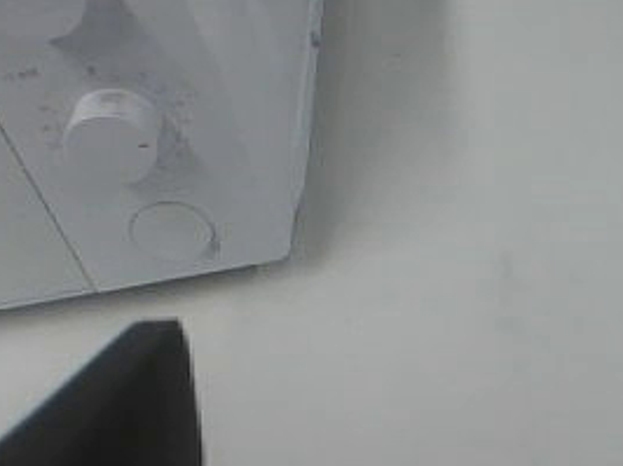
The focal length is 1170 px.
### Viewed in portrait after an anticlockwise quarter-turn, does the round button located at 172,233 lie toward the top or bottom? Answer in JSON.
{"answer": "bottom"}

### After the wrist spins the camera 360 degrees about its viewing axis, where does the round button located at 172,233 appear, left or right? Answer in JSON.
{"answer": "left"}

